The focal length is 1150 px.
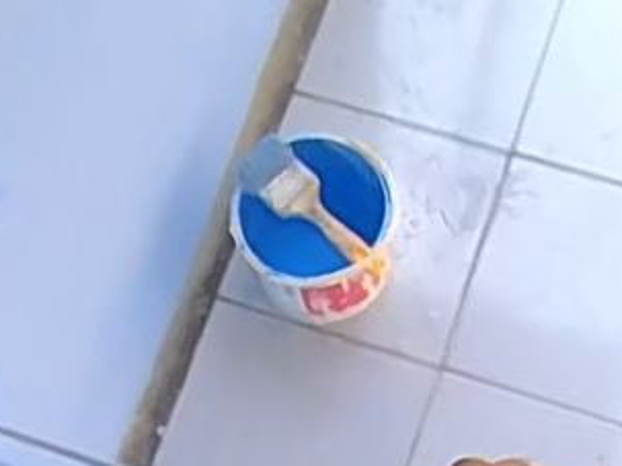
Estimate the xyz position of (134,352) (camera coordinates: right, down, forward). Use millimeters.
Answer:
(-209, 141, 1348)

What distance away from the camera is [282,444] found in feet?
4.634

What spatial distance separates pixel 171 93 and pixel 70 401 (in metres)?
0.369

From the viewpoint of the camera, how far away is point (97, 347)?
1.309 m

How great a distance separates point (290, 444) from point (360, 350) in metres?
0.146

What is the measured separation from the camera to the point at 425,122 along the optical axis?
5.035 feet

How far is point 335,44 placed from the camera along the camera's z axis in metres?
1.569

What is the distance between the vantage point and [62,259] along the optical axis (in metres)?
1.251

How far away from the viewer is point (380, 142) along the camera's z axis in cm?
151.4

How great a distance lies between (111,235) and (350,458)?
1.328ft

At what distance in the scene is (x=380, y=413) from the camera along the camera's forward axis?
141.4 centimetres

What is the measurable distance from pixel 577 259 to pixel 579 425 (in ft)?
0.692

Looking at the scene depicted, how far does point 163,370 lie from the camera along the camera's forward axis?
1.411 metres

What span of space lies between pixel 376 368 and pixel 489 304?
177mm

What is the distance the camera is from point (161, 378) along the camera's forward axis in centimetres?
140.8

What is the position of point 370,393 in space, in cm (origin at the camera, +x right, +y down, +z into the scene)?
(7.4, 20.0, 141.6)

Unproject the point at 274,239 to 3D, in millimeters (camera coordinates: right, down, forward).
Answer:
(-42, 8, 1296)

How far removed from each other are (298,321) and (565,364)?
342 mm
